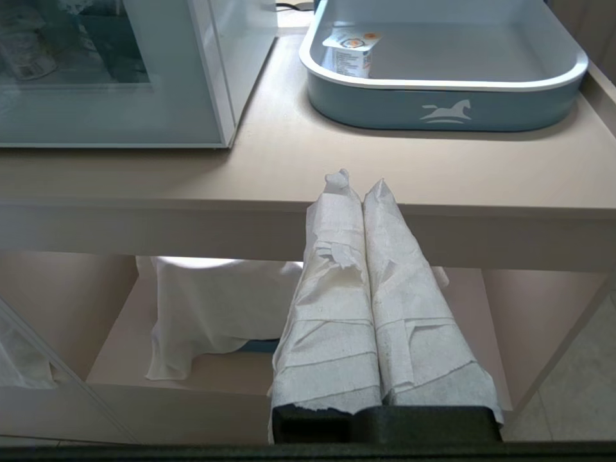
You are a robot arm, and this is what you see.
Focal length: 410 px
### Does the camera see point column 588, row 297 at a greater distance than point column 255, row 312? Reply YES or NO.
NO

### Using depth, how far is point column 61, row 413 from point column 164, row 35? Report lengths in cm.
About 92.3 centimetres, straight-line.

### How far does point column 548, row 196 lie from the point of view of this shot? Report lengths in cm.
Roughly 39.1 centimetres.

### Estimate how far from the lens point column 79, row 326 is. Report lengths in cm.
It's about 79.9 centimetres away.

